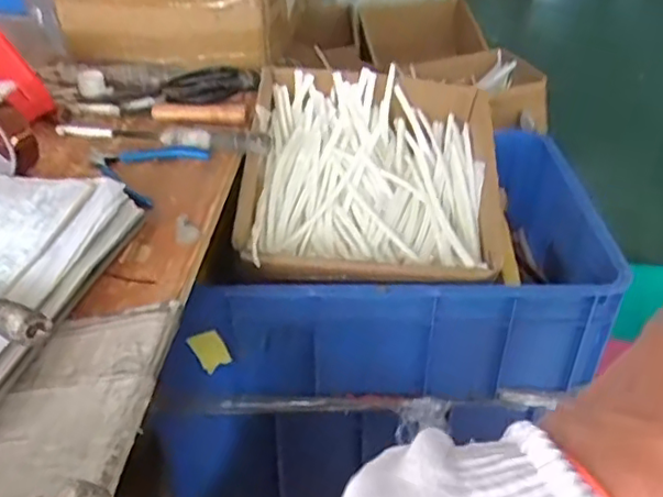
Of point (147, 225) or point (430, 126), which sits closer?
point (147, 225)

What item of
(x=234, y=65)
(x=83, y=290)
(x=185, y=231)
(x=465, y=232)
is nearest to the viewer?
(x=83, y=290)

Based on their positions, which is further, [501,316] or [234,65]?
[234,65]

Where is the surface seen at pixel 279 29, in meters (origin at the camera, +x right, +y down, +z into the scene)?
(-0.079, -0.339, 1.064)

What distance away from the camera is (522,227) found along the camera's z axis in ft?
3.577

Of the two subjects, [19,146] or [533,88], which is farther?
[533,88]

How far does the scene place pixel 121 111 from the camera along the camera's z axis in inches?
35.72

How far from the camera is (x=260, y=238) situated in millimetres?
842

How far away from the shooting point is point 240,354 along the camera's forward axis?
82.5cm

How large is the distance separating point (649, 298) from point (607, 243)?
0.735 m

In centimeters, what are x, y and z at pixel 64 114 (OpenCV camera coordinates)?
(-34.0, -17.1, 89.7)

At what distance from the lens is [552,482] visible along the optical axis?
0.234m

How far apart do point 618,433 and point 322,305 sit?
0.532m

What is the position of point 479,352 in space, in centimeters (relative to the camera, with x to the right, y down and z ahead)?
(18.0, 12.6, 82.3)

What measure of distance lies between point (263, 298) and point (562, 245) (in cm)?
47.6

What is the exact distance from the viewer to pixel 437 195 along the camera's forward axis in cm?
92.5

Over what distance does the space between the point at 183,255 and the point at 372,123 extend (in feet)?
1.366

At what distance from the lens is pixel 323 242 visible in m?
0.885

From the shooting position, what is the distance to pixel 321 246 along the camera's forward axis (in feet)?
2.902

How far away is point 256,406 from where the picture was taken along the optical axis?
86.3 cm

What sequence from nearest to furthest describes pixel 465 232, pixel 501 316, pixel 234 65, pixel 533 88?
pixel 501 316
pixel 465 232
pixel 234 65
pixel 533 88

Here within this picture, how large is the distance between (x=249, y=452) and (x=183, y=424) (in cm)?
10.7

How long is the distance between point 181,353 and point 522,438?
624 millimetres
